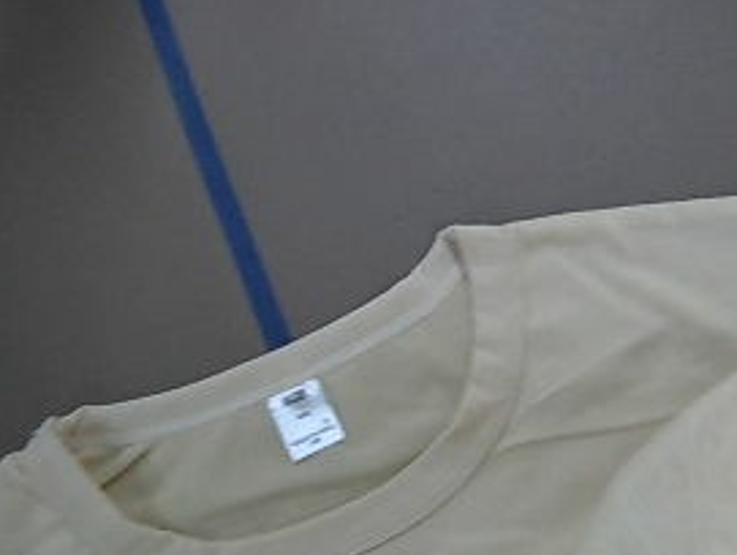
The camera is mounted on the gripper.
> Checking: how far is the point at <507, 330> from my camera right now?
46.0 centimeters.
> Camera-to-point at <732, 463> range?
44.0 centimeters.
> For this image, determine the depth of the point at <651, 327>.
45.8 centimeters.
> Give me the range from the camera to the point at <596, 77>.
48.6 centimeters.
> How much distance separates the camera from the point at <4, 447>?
46.0 centimeters.
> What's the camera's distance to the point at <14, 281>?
47.8 centimeters.
